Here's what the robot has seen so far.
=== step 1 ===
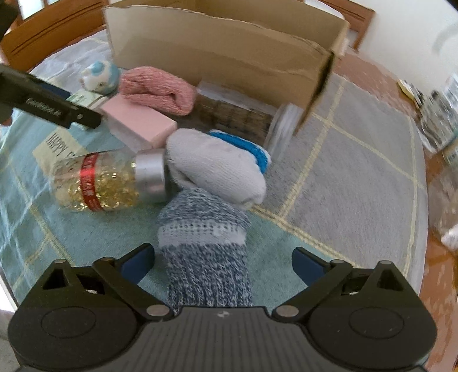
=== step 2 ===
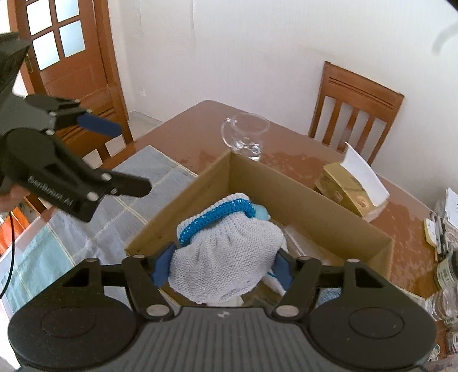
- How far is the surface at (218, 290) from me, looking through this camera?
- 4.0 inches.
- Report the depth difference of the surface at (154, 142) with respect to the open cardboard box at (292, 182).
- 8.5 inches.
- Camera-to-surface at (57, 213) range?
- 13.4 inches.
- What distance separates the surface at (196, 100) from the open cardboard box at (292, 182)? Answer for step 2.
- 49.7 inches.
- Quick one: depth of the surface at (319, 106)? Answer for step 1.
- 9.8 inches.
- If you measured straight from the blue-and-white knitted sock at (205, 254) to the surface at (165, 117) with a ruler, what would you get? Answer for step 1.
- 4.3 inches.
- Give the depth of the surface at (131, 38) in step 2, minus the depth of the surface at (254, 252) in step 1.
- 45.0 inches.
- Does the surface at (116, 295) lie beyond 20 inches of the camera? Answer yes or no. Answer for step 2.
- No.
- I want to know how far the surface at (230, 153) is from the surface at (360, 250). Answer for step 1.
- 5.3 inches.
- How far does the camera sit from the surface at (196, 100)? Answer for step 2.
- 54.2 inches.
